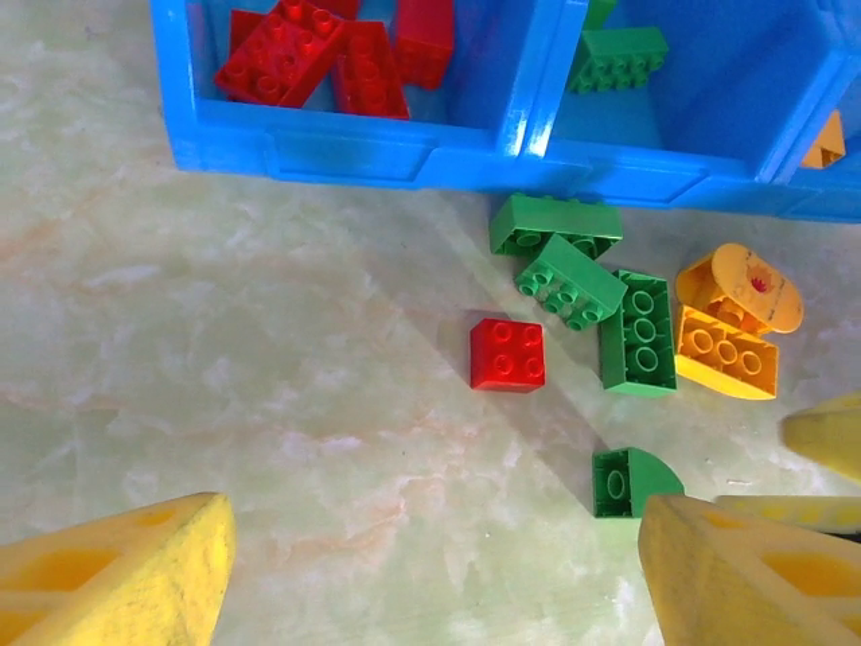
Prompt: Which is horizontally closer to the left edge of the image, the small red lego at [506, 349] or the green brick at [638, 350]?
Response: the small red lego

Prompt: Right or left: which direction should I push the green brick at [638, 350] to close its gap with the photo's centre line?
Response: left

